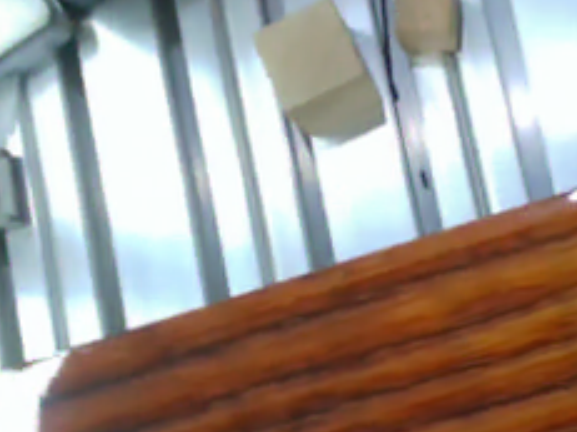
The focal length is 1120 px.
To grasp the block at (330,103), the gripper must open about 3 cm.
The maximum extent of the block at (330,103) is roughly 5 cm.
